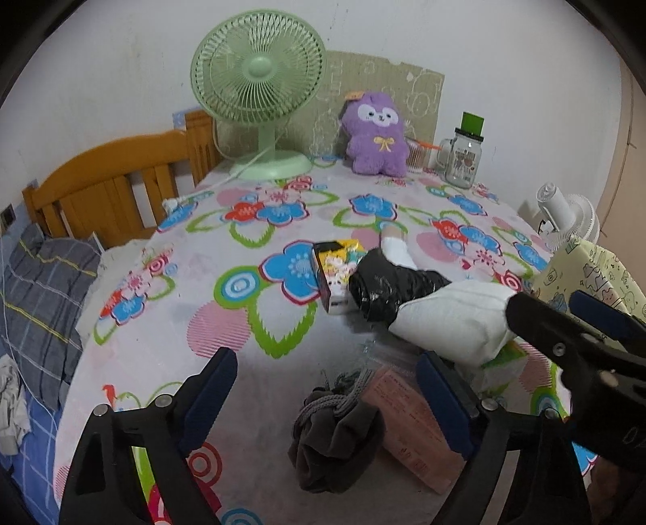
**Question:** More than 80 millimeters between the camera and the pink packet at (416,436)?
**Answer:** Yes.

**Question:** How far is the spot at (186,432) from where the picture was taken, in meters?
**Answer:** Approx. 0.059 meters.

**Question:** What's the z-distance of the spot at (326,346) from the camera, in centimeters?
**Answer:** Approx. 18.5 centimeters.

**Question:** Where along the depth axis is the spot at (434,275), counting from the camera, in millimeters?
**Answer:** Approx. 204 millimeters.

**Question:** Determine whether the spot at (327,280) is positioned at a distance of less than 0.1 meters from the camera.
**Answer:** No.

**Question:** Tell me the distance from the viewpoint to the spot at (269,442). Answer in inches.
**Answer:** Approx. 5.1 inches.

